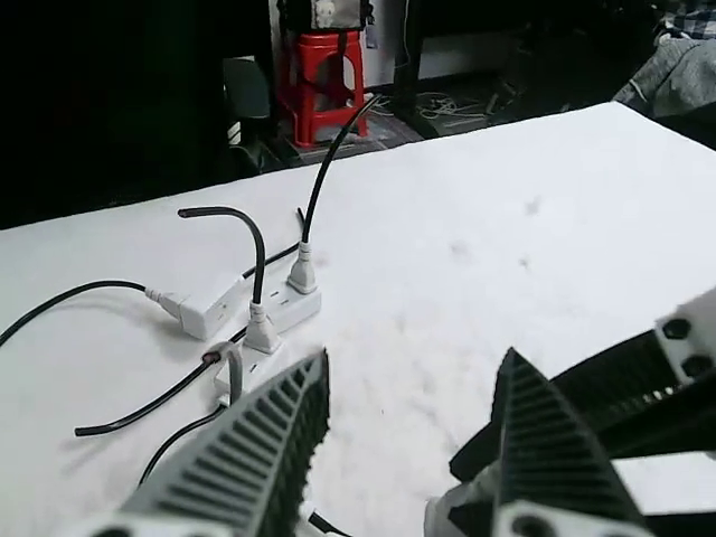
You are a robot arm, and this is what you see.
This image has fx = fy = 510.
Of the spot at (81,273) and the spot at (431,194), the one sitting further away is the spot at (431,194).
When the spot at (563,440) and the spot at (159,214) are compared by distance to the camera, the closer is the spot at (563,440).
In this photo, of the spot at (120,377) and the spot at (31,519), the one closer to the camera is the spot at (31,519).
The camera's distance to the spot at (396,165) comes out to 48 centimetres.
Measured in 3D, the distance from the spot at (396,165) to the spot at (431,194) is 5 centimetres.
